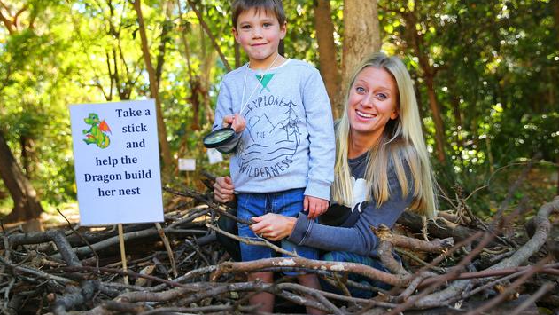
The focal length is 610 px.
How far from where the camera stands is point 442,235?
3602 mm

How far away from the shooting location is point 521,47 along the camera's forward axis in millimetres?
10908

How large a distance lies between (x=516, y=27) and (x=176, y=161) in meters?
6.32

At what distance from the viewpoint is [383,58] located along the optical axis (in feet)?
10.1

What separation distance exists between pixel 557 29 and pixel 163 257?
8883 mm

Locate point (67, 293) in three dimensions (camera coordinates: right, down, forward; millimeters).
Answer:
(-863, 552, 2481)

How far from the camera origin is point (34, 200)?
9881 mm

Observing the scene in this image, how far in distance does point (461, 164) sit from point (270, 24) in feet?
18.3

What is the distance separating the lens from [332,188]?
3.02 m

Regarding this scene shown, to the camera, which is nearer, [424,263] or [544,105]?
[424,263]

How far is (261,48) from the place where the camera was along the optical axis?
2964 millimetres

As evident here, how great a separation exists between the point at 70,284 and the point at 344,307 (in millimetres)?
1173

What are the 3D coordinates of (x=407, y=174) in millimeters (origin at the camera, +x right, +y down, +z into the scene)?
(615, 81, 2908)

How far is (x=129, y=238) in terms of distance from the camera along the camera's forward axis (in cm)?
357

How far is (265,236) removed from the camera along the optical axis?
2.70 m

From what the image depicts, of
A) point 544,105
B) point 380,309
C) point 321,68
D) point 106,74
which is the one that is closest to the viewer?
point 380,309

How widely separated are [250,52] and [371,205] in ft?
3.11

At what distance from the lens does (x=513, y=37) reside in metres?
10.7

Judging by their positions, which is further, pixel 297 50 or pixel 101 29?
pixel 101 29

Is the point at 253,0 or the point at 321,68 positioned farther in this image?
the point at 321,68

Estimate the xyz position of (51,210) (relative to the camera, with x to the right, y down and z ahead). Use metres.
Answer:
(-4.93, 1.15, 13.19)

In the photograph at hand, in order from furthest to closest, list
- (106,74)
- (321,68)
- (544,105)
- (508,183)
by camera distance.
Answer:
1. (106,74)
2. (544,105)
3. (508,183)
4. (321,68)

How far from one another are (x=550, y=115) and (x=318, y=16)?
6.14 meters
